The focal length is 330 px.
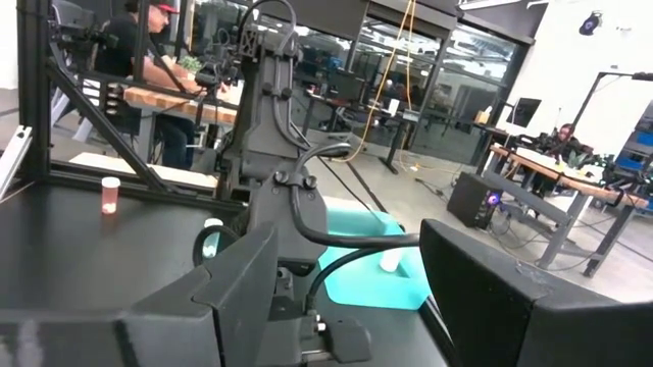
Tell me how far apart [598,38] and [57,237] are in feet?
19.314

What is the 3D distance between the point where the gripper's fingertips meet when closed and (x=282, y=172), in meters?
0.152

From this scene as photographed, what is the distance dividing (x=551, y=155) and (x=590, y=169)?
0.357m

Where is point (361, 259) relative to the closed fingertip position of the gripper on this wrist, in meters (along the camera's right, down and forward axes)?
(0.064, 0.140, 0.562)

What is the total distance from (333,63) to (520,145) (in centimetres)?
264.7

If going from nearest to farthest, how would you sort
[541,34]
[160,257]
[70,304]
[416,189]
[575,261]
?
[70,304] → [160,257] → [575,261] → [416,189] → [541,34]

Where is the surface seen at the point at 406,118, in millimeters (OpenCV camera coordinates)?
(1106, -844, 4481)

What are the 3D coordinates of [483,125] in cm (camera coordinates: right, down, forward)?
(203.9, -71.2, 424.8)

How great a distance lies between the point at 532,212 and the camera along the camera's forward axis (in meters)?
3.363

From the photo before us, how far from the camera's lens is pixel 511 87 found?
17.369 ft

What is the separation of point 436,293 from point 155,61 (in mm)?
1882

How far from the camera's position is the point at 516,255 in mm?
3017

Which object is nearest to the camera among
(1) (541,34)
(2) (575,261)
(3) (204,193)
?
(3) (204,193)

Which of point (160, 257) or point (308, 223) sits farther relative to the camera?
point (160, 257)

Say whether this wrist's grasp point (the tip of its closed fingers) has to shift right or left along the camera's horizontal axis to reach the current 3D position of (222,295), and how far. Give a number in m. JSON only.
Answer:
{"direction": "left", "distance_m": 0.029}

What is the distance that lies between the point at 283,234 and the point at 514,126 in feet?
13.489

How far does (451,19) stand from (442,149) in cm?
196.1

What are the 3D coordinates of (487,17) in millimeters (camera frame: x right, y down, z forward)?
(2461, -2474, 4973)

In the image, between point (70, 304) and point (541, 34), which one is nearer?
point (70, 304)

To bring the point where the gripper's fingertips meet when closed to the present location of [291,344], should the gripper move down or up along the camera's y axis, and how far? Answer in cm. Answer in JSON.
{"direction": "down", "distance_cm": 9.4}

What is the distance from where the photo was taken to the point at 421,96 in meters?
5.101

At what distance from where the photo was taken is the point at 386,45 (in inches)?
192.45

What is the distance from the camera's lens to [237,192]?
0.296m

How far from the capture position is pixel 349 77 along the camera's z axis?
426.2 cm

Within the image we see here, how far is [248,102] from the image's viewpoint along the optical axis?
570 mm

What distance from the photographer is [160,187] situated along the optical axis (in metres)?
0.684

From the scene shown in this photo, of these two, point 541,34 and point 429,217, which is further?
point 541,34
